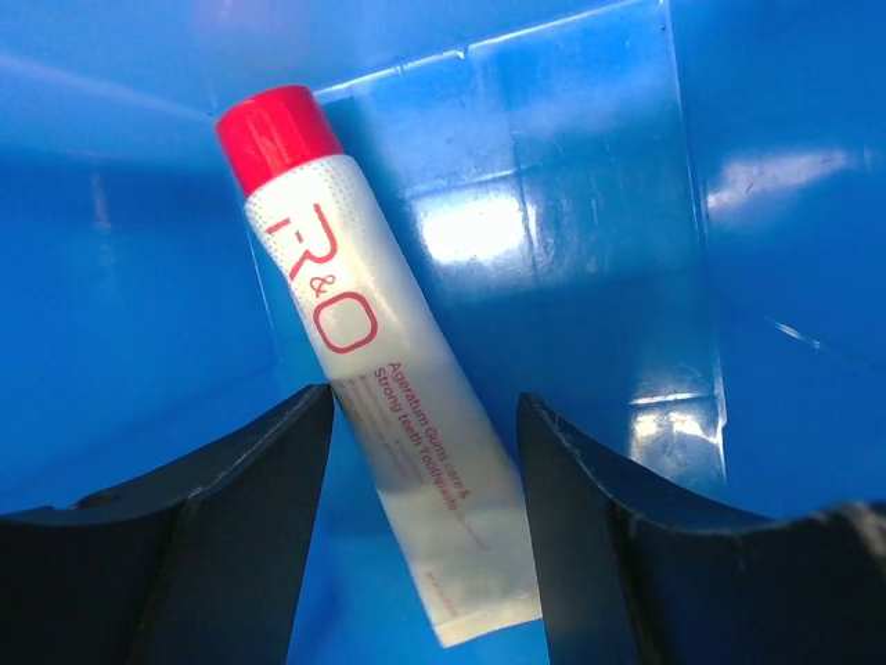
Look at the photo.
Question: I'd like the distance from the camera to the silvery-white toothpaste tube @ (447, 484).
A. 143 mm B. 90 mm C. 228 mm
Answer: A

